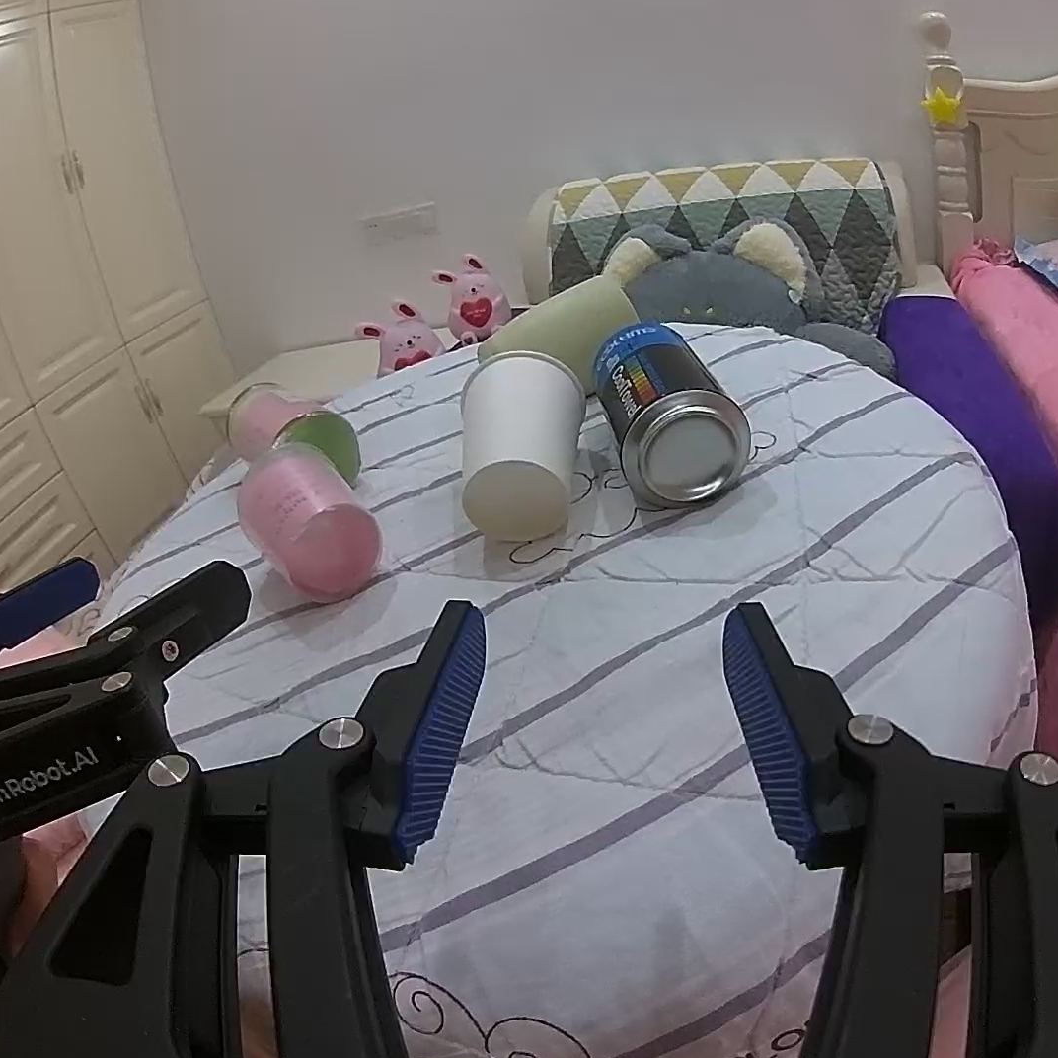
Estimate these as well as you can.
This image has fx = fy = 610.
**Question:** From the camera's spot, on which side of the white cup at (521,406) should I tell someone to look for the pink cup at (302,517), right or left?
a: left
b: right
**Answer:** a: left

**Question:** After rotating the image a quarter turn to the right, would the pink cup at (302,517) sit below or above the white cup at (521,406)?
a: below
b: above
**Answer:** b: above

